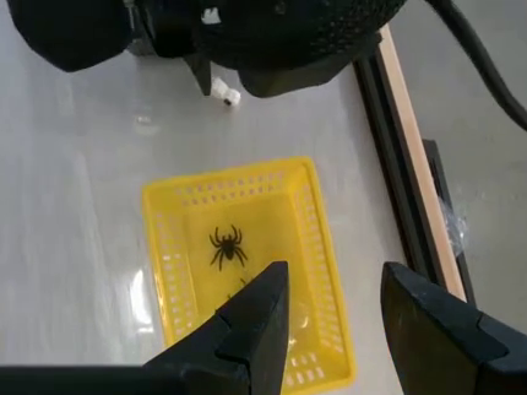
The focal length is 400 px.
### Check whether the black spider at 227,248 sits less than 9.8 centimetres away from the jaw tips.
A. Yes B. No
B

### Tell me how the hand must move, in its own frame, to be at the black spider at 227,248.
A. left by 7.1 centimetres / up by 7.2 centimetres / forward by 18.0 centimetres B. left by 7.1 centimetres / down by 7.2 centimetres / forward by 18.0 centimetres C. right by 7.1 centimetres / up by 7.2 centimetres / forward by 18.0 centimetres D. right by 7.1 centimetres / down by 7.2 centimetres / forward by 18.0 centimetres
B

